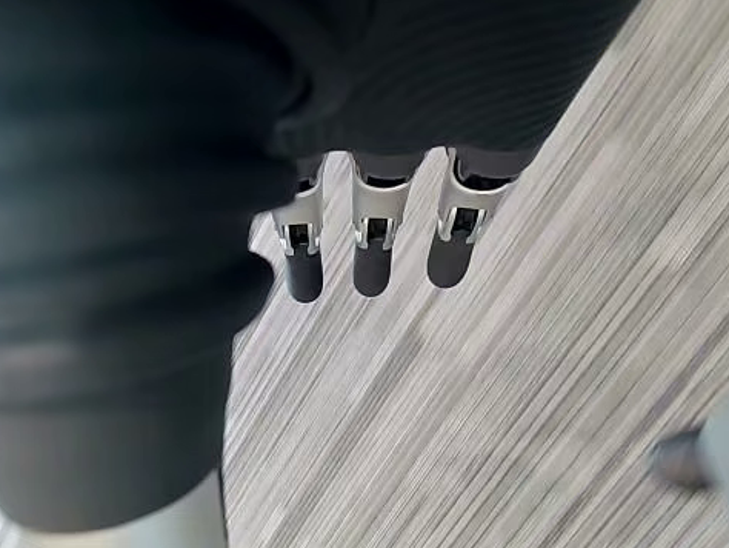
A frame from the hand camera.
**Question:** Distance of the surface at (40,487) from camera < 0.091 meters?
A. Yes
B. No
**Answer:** A

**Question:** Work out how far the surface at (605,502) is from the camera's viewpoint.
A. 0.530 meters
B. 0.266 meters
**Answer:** A

